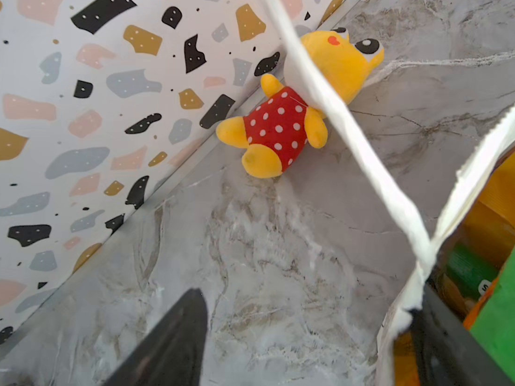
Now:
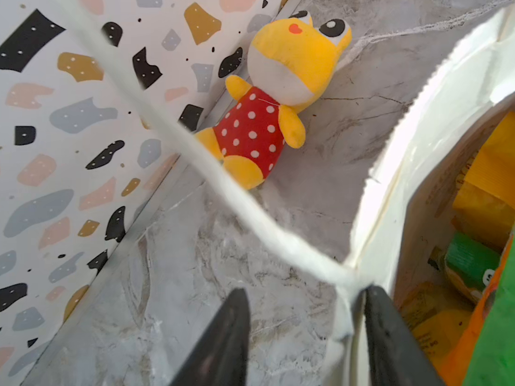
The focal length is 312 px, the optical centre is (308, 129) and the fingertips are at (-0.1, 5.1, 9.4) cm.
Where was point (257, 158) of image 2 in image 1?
[279, 150]
